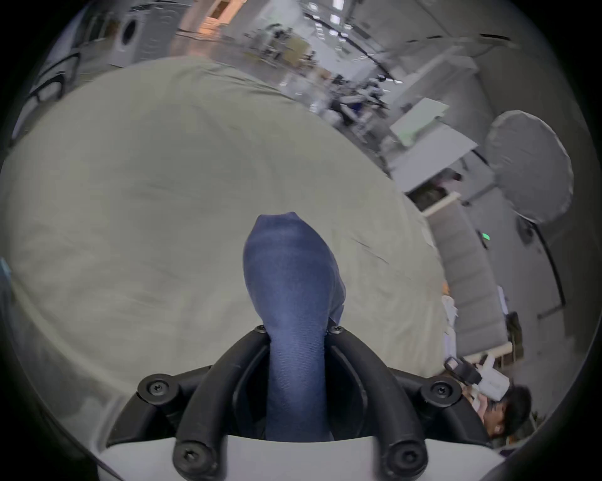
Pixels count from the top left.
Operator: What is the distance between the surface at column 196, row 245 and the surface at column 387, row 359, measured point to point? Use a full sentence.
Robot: Going straight from the surface at column 196, row 245 to the surface at column 387, row 359 covers 0.437 metres.
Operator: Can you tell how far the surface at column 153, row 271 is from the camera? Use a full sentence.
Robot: The z-distance from the camera to the surface at column 153, row 271 is 0.162 metres.
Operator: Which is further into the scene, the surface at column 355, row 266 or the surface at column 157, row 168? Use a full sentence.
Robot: Measured from the camera, the farther of the surface at column 355, row 266 and the surface at column 157, row 168 is the surface at column 355, row 266.
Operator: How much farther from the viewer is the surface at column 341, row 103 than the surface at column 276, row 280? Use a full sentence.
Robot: The camera's distance to the surface at column 341, row 103 is greater than its distance to the surface at column 276, row 280 by 2.930 metres.
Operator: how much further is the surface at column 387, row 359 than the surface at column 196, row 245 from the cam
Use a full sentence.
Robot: The distance from the camera to the surface at column 387, row 359 exceeds that to the surface at column 196, row 245 by 0.108 metres.
